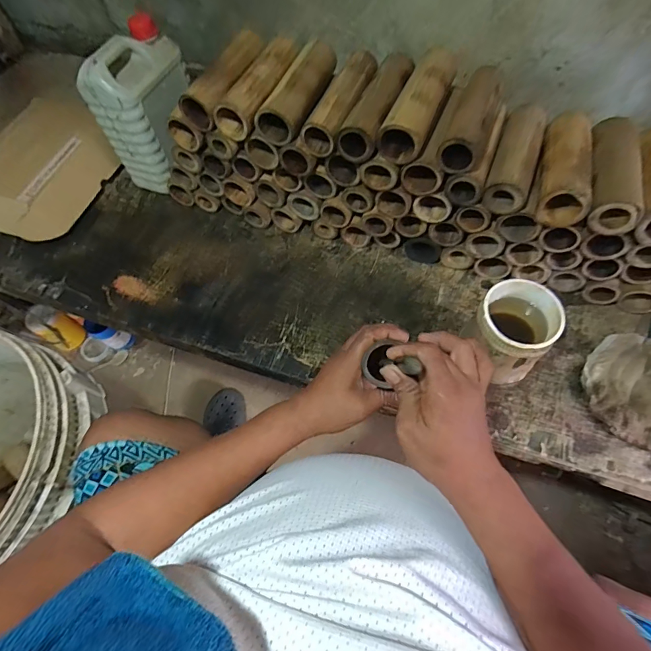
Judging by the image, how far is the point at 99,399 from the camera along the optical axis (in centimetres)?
68.1

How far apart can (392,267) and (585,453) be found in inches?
15.01

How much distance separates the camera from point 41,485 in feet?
1.746

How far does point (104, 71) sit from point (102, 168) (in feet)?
0.741

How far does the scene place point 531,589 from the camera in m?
0.276

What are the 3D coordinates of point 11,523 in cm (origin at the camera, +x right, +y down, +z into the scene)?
(-39.9, 25.1, 49.8)

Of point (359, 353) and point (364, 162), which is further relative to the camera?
point (364, 162)

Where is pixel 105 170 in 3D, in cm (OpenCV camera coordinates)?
(-44.4, -31.2, 79.1)

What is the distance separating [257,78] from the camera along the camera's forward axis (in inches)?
21.83

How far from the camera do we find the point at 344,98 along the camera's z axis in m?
0.532

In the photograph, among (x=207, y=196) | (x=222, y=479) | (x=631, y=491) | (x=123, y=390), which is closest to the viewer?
(x=222, y=479)

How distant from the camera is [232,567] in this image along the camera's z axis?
0.286m

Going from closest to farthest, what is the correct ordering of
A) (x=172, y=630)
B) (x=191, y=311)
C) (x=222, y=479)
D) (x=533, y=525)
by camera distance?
1. (x=172, y=630)
2. (x=533, y=525)
3. (x=222, y=479)
4. (x=191, y=311)

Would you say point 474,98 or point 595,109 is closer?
point 474,98

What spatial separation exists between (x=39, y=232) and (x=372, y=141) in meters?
0.617

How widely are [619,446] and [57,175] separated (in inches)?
39.23

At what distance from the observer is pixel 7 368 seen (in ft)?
2.510

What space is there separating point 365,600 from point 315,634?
0.041 m

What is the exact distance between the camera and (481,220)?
0.553m

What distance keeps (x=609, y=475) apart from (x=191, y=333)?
0.608 m

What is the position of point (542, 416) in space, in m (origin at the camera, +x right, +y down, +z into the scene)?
(0.291, 0.123, 0.525)

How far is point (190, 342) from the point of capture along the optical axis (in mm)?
621
